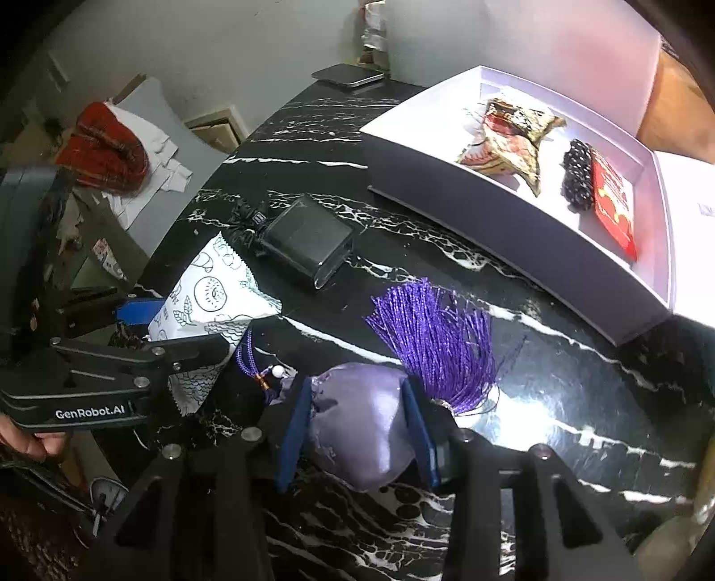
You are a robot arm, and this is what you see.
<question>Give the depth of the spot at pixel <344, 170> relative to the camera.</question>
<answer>9.0 inches</answer>
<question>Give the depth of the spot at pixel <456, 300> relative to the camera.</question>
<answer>6.3 inches</answer>
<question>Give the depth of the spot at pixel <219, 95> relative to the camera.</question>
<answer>23.6 inches</answer>
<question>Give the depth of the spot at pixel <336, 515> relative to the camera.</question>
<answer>4.8 inches</answer>
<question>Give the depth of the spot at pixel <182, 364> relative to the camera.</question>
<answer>4.7 inches</answer>
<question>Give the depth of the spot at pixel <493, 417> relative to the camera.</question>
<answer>5.1 inches</answer>
